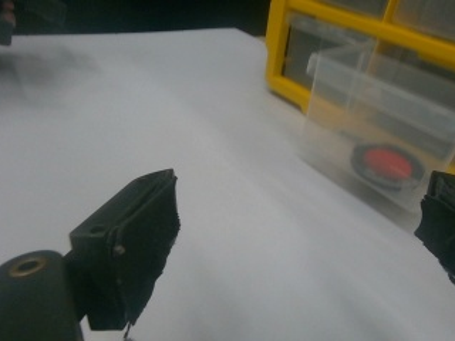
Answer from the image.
<question>The red disc @ (x=387, y=162) — real length in cm?</question>
<answer>about 3.5 cm</answer>
<question>The red disc @ (x=387, y=162) — how wide is it in reality in cm?</question>
<answer>about 2.1 cm</answer>
